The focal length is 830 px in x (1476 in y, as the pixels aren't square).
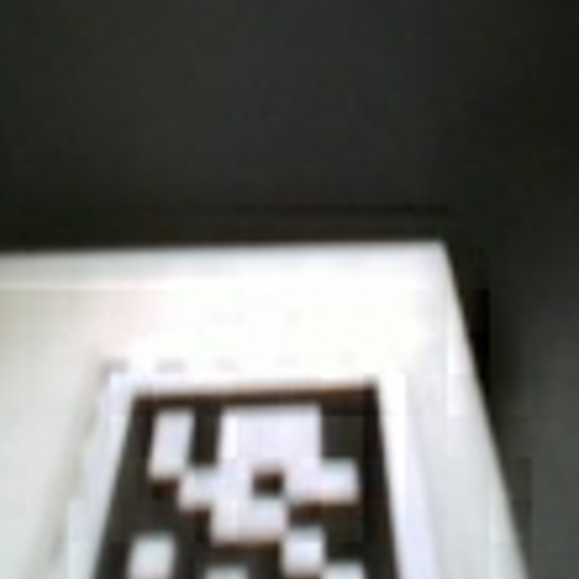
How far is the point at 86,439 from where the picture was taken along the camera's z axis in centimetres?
6.8

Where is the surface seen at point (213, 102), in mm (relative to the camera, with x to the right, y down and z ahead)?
(-8, -11, 85)

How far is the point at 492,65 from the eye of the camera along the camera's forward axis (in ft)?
0.27

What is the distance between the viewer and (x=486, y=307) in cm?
8.8

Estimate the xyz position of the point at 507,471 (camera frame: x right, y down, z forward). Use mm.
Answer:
(24, 11, 92)

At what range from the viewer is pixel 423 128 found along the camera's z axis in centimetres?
8.4

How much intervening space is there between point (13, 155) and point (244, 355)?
30mm

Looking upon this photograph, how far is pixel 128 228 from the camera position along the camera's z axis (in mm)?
88

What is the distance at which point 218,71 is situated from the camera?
0.08 m

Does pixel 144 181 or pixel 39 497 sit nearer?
pixel 39 497

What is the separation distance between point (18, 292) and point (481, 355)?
0.157 feet

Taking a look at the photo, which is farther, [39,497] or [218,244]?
[218,244]

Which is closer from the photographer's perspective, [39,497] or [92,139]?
[39,497]

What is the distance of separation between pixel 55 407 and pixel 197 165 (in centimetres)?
2.2

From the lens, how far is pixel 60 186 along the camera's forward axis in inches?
3.45

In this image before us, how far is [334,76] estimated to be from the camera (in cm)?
8.4

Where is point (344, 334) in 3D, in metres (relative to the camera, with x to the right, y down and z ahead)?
(0.005, 0.002, 0.077)

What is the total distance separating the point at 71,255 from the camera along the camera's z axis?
0.09 metres
